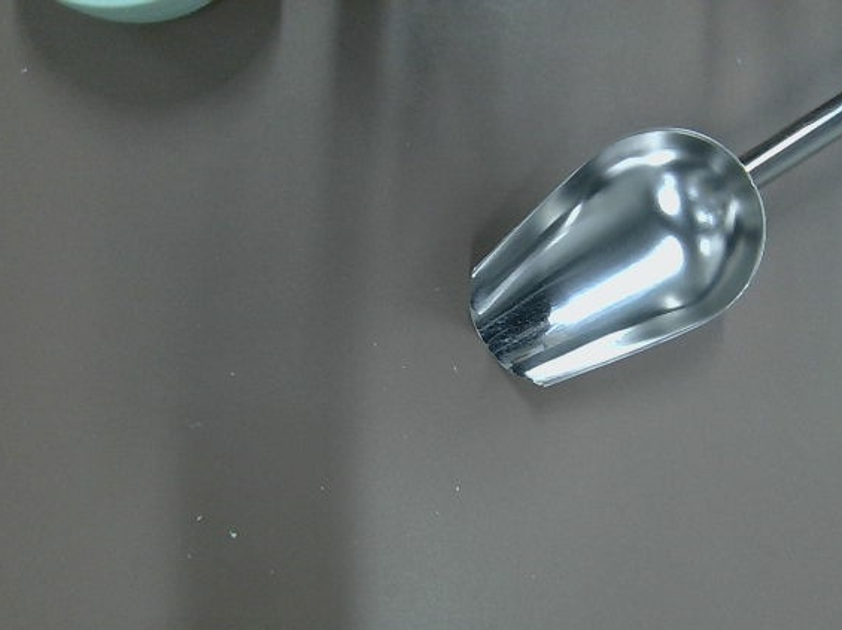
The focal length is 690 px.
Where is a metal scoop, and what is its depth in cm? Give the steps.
Location: (647, 242)
Opposite edges: (653, 131), (753, 272)
Size in the image = √((753 - 653)² + (272 - 131)²) = 173 px
Actual size ≈ 8.2 cm
Depth = focal length · actual size / size in the image = 690 · 8.2 / 173 = 32.7 cm
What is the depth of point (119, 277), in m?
0.35
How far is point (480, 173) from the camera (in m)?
0.36
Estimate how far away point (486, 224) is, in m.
0.36
